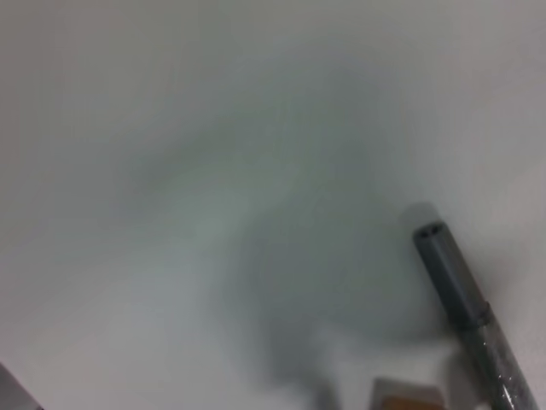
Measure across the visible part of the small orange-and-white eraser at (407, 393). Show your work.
True span ~ 2.4 cm
Endpoints: (371, 393), (441, 393)
Span in the image = 441 - 371 = 70 px
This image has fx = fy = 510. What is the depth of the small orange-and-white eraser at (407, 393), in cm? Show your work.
Distance from the camera = focal length * true span / span in the image = 510 * 2.4 / 70 = 17.5 cm
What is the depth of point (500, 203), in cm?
16.4
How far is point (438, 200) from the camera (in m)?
0.166
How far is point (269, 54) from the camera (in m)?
0.162
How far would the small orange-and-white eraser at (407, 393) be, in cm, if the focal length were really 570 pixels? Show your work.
Distance from the camera = focal length * true span / span in the image = 570 * 2.4 / 70 = 19.5 cm
